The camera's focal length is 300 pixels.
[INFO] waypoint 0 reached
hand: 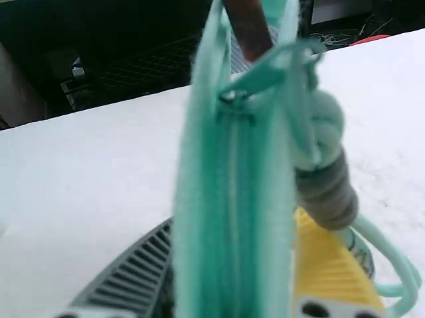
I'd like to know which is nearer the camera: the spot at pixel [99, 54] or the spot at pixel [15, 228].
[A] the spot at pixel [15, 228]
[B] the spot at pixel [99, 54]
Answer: A
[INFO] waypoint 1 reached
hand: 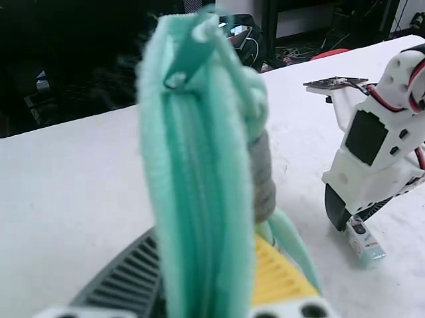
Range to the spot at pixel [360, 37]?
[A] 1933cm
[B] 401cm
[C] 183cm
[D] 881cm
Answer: C
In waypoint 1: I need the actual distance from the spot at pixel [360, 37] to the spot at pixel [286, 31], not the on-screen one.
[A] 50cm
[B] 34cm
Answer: A
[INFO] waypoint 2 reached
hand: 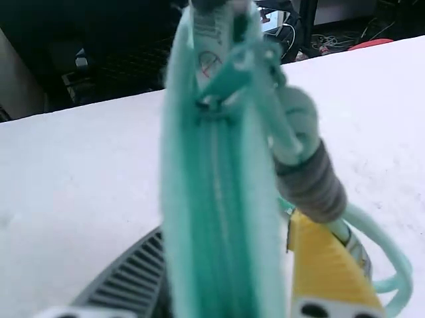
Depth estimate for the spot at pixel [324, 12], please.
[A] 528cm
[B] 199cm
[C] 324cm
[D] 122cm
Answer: B
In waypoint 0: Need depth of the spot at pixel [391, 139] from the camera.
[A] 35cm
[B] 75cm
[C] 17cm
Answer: A
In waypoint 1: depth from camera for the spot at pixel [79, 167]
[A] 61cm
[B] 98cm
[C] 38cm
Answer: C
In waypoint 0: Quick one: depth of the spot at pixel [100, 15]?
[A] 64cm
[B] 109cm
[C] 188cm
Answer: A
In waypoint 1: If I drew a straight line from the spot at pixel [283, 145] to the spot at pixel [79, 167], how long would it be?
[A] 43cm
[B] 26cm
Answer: B
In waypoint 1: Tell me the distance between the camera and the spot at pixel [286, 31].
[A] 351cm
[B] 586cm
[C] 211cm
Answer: C
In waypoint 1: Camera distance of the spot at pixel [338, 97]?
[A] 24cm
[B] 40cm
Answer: A
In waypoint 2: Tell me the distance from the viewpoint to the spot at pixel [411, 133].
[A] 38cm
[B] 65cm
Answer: A
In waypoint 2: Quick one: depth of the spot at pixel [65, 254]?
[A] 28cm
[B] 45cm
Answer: A
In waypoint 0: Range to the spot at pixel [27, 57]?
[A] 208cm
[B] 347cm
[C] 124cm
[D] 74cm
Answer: C
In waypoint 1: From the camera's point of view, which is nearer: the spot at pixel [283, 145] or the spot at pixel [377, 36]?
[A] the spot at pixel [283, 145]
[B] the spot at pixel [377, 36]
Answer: A
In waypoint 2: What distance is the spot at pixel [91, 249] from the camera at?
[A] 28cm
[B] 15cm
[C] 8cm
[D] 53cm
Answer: A
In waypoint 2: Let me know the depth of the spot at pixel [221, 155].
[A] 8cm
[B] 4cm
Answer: A
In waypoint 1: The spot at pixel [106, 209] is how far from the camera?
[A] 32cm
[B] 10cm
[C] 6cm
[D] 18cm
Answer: A
